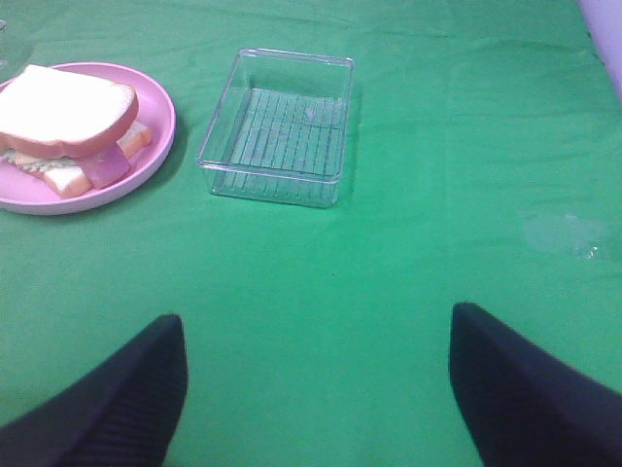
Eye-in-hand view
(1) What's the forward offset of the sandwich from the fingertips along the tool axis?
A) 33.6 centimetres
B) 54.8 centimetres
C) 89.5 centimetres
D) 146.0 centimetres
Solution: A)
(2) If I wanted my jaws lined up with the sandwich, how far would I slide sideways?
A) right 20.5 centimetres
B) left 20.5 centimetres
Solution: B)
